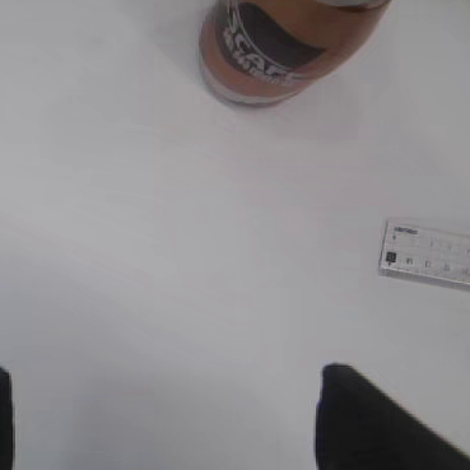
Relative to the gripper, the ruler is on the right.
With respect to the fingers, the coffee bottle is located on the right.
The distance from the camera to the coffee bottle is 23 cm.
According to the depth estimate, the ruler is 33 cm from the camera.
